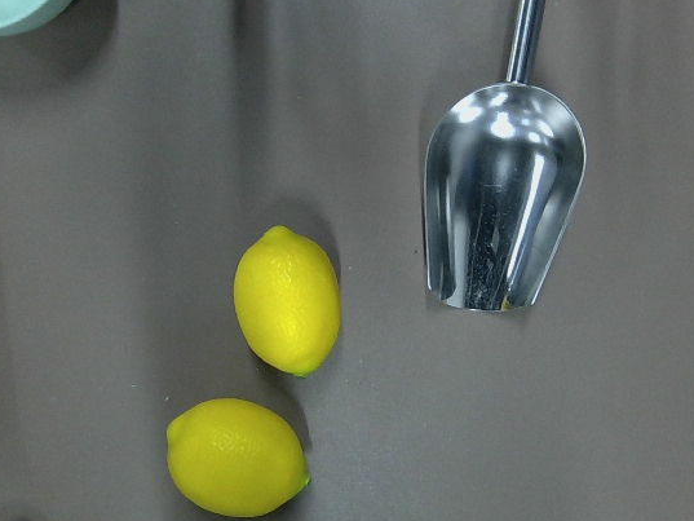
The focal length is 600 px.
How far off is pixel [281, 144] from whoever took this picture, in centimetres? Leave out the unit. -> 40.1
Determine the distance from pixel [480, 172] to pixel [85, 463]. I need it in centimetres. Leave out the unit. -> 32.9
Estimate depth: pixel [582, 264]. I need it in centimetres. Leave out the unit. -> 40.2
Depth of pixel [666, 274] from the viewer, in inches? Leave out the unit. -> 15.8
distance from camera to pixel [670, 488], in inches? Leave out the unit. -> 16.2
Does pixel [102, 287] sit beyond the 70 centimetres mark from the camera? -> no
